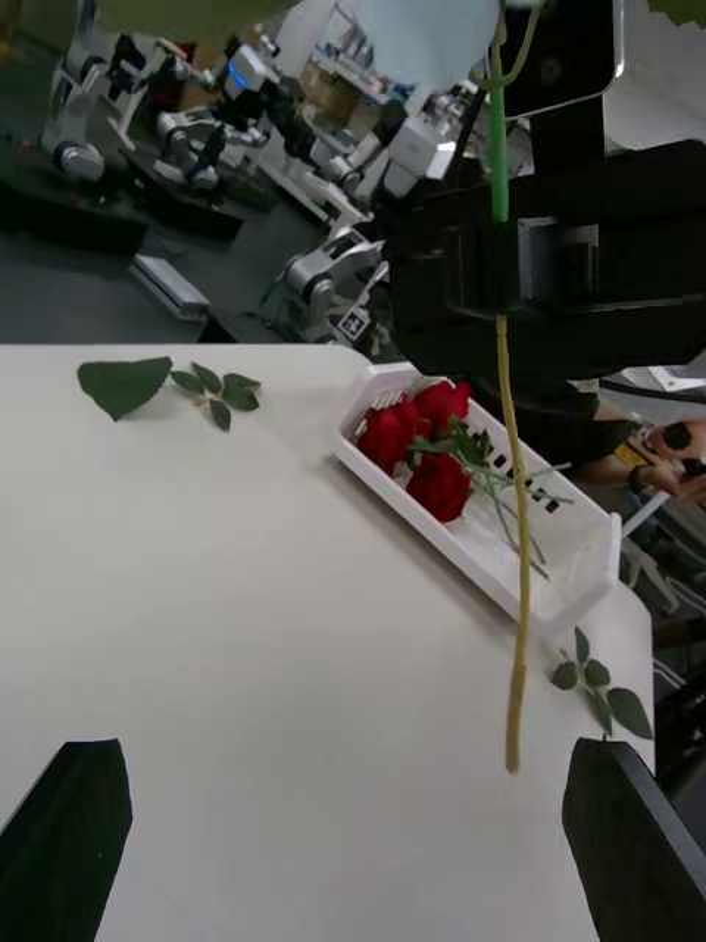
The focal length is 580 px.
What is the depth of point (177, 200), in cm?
341.4
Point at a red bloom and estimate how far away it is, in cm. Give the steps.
Pixel: (437, 404)
Edges: (434, 386), (455, 415)
Span in the image = √((455 − 434)² + (415 − 386)²) = 36 px
True span ≈ 5.3 cm
Depth = focal length × true span / span in the image = 580 × 5.3 / 36 = 85.4 cm
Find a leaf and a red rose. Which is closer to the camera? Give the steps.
Leaf: at (118, 390), depth ≈ 55.2 cm
Red rose: at (444, 489), depth ≈ 68.1 cm
Depths: 55.2 < 68.1
Answer: leaf
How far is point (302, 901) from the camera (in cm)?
30.8
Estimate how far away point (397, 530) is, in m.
0.679
